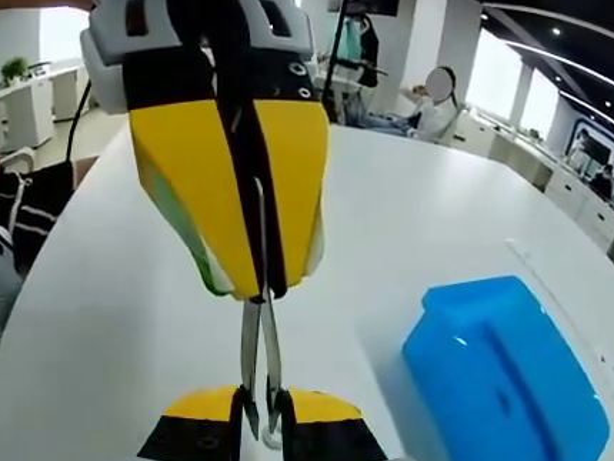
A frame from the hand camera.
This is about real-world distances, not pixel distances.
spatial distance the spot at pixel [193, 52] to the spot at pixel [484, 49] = 533.7 centimeters
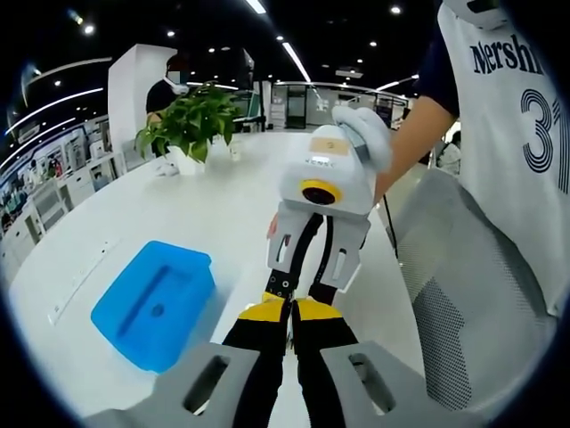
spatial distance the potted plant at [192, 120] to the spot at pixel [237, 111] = 19.0 centimeters
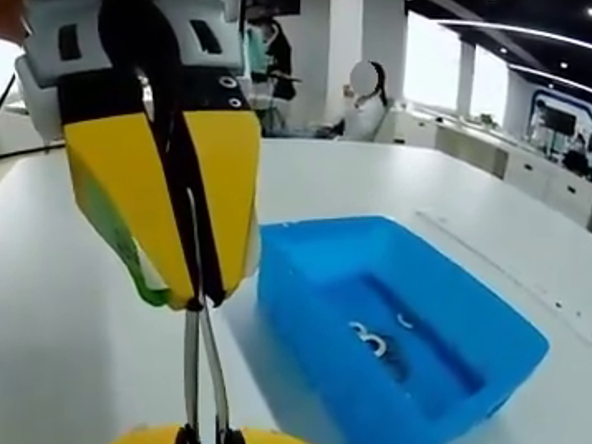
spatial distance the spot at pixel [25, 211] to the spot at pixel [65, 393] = 29.9 centimeters
